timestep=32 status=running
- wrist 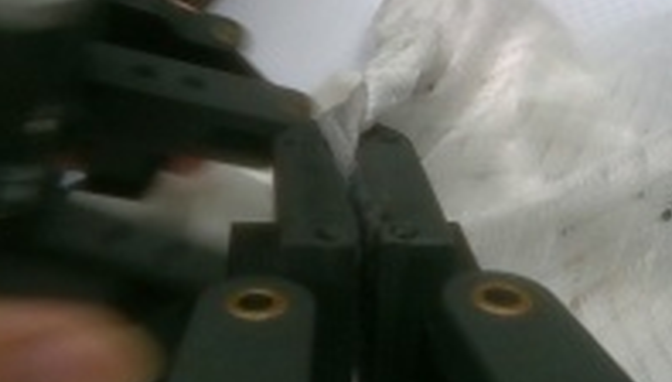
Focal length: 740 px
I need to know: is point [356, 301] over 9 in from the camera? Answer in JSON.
{"value": false}

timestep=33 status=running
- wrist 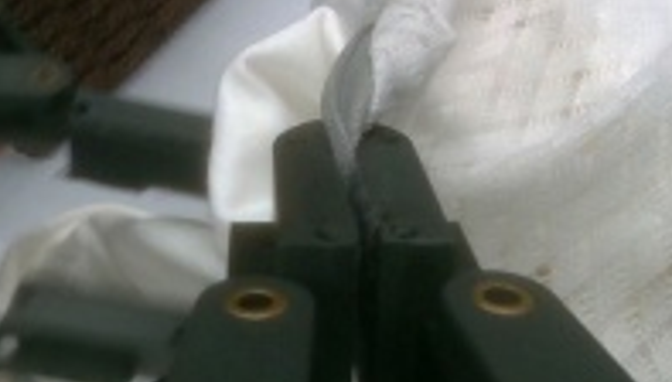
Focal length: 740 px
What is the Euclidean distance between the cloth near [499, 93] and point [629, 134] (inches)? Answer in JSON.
{"value_in": 1.2}

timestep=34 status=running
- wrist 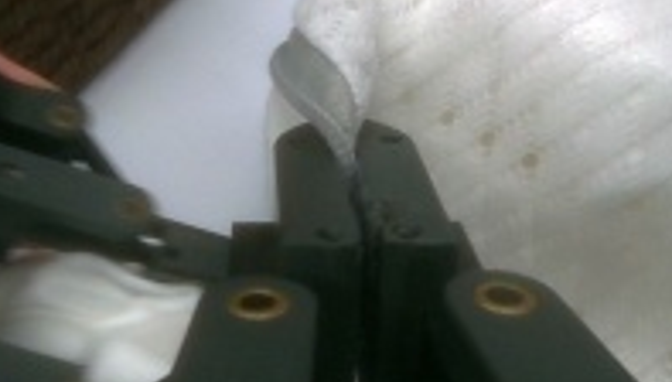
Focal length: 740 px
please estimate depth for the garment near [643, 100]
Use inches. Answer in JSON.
{"value_in": 6.5}

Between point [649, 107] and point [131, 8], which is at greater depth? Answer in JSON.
{"value": "point [131, 8]"}

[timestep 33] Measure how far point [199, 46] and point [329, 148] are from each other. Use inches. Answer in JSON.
{"value_in": 9.9}

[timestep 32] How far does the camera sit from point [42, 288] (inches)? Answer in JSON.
{"value_in": 3.5}

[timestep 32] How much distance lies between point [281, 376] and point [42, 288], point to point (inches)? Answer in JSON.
{"value_in": 1.3}

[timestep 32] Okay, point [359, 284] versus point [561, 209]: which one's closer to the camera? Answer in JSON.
{"value": "point [359, 284]"}

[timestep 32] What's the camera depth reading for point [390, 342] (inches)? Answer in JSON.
{"value_in": 4.0}

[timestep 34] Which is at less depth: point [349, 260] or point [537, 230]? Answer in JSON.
{"value": "point [349, 260]"}

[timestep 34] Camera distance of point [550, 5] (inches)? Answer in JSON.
{"value_in": 6.5}

